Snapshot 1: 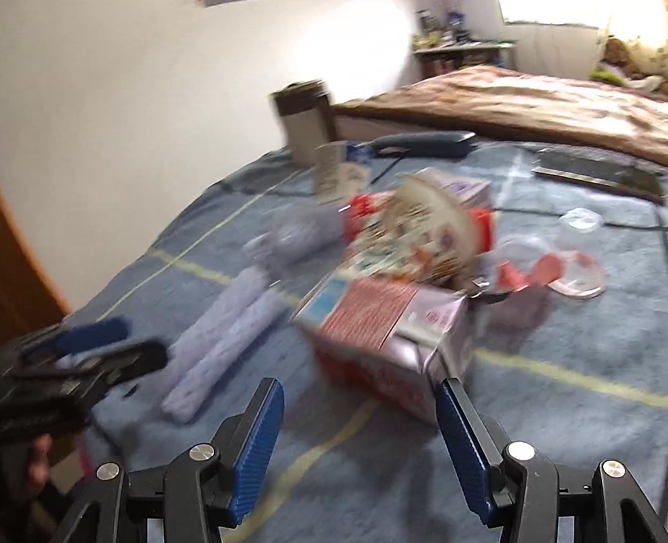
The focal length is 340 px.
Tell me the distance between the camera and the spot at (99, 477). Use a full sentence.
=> In camera coordinates, the spot at (99, 477) has a depth of 56 mm.
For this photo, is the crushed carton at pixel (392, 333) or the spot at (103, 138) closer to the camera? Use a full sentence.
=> Depth-wise, of the crushed carton at pixel (392, 333) and the spot at (103, 138), the nearer is the crushed carton at pixel (392, 333).
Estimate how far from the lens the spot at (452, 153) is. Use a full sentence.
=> Seen from the camera, the spot at (452, 153) lies at a depth of 384 mm.
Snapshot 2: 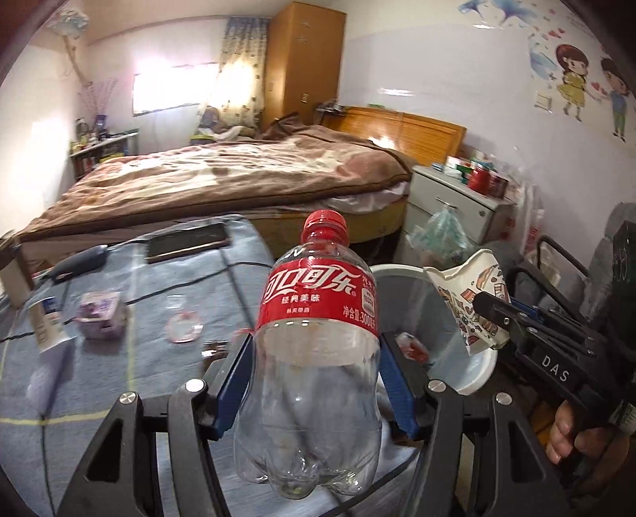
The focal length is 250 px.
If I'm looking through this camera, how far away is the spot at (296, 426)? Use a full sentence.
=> The spot at (296, 426) has a depth from the camera of 73 mm.
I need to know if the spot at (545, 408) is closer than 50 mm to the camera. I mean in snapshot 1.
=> nope
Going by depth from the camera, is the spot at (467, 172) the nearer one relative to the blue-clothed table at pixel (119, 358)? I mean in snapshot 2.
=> nope
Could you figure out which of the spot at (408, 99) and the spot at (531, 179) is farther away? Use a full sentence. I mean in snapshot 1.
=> Given the spot at (408, 99) and the spot at (531, 179), the farther one from the lens is the spot at (408, 99).
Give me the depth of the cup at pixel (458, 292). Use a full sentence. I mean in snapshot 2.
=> As far as I can tell, the cup at pixel (458, 292) is 187 mm from the camera.
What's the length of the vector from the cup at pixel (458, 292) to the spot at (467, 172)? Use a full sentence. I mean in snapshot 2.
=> distance from the cup at pixel (458, 292) to the spot at (467, 172) is roughly 838 mm
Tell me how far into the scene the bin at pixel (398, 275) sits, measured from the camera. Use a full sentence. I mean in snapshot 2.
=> Measured from the camera, the bin at pixel (398, 275) is 389 mm away.
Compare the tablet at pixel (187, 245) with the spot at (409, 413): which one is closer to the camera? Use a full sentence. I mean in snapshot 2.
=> Looking at the tablet at pixel (187, 245) and the spot at (409, 413), the camera sits closer to the spot at (409, 413).
